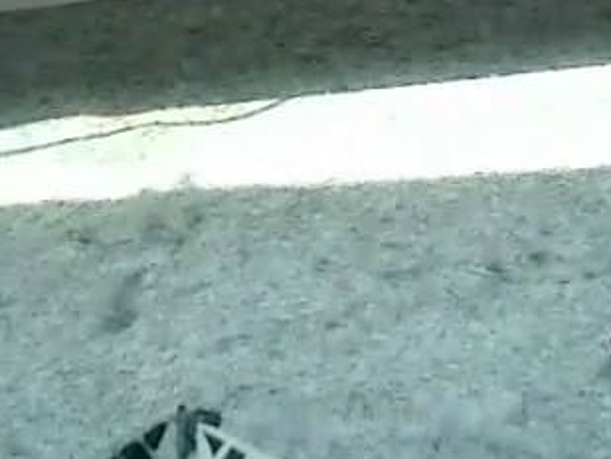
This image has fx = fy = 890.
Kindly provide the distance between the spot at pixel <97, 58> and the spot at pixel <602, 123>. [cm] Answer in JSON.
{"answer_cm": 22.1}
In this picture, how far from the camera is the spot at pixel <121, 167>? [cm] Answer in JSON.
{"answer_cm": 34.6}
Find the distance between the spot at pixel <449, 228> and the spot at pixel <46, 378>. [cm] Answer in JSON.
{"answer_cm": 13.9}
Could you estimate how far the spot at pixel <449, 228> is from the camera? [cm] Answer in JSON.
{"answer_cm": 29.9}
